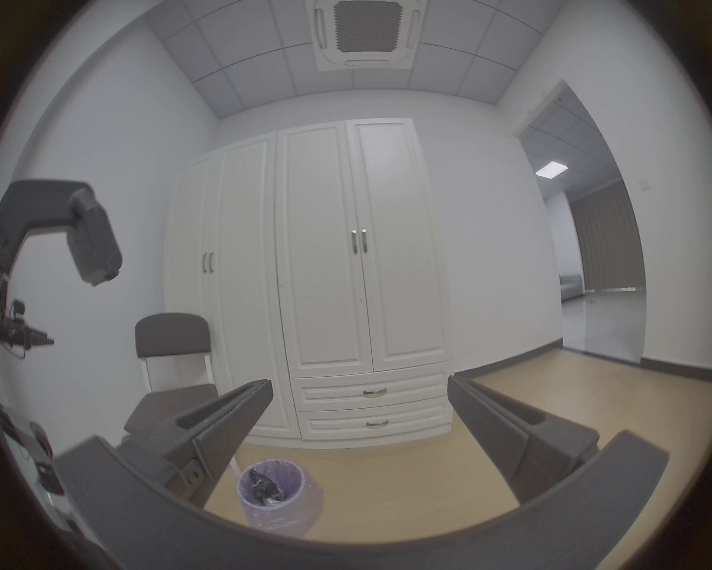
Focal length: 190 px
Q1. Which is the closer of the two, pixel (517, 286) or pixel (290, 442)?
A1. pixel (290, 442)

Q2. Which one is more distant from the lens: pixel (185, 210) or pixel (531, 267)?
A2. pixel (531, 267)

Q3. Depth estimate for pixel (236, 301), please. Measure in mm. Roughly is fine. Leave out the unit.
A3. 851

Q4. Pixel (236, 301) and pixel (531, 267): distance (mm)? Roughly is fine. Leave out the unit.
A4. 2289

Q5. Compute the depth of pixel (347, 209) in camera coordinates. Measure in mm. Roughly is fine. Leave out the unit.
A5. 871

